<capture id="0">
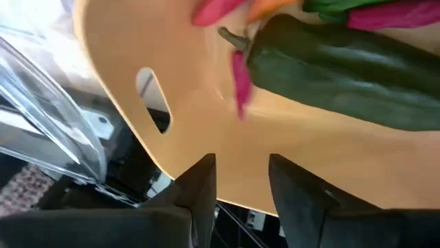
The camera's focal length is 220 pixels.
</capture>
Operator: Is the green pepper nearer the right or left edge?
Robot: right
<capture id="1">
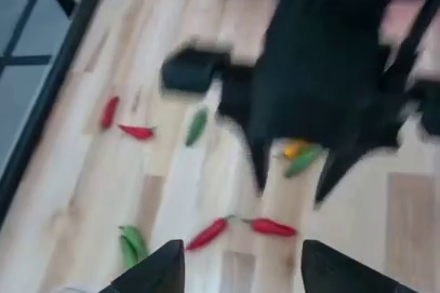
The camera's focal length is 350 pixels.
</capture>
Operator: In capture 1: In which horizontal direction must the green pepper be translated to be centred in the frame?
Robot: right
